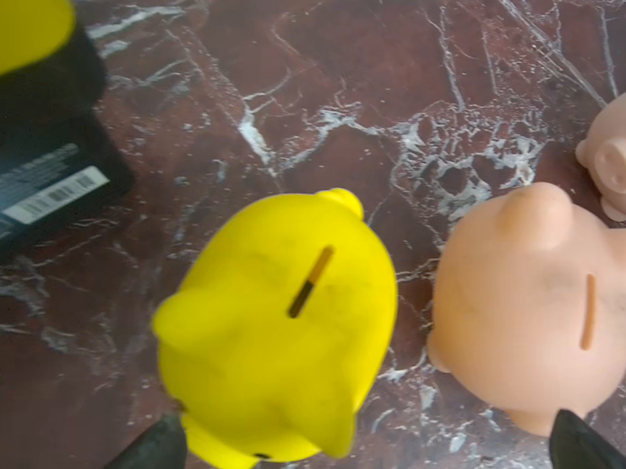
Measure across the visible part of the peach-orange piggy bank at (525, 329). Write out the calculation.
Real size ≈ 10.4 cm
Endpoints: (492, 405), (580, 207)
Apparent size = √((580 - 492)² + (405 - 207)²) = 217 px
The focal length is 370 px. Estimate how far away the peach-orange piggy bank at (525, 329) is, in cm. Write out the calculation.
Distance from the camera = focal length × real size / apparent size = 370 × 10.4 / 217 = 17.7 cm
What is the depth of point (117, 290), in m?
0.216
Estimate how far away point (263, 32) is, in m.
0.294
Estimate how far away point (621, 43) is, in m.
0.399
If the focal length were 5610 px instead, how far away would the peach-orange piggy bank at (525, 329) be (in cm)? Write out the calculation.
Distance from the camera = focal length × real size / apparent size = 5610 × 10.4 / 217 = 268.9 cm
